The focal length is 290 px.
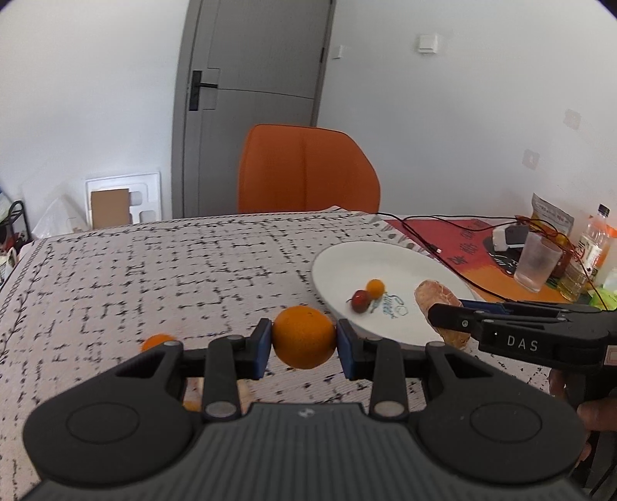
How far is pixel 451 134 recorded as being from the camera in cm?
87.2

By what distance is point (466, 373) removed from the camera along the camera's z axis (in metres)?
0.077

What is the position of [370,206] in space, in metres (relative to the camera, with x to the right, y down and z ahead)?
(0.195, -0.162, 0.870)

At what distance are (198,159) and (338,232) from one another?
130.2cm

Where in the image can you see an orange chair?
(305,170)

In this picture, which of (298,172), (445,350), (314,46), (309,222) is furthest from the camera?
(314,46)

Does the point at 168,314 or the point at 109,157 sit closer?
the point at 168,314

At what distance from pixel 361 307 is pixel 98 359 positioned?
0.264 m

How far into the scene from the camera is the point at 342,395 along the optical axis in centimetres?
21.7

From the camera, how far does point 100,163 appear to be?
48.19 inches

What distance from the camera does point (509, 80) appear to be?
597 mm

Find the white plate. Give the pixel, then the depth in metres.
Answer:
[347,266], 0.362 metres

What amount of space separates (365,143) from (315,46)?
2.546 feet

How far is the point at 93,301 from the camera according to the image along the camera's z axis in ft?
0.822

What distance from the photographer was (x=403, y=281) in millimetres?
374

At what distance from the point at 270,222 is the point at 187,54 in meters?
1.338

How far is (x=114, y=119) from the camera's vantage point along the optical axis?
1.151 m

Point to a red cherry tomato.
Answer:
(361, 300)

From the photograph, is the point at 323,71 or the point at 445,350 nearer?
the point at 445,350

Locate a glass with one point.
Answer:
(538,266)

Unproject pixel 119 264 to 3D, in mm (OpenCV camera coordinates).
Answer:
(-243, 8, 317)
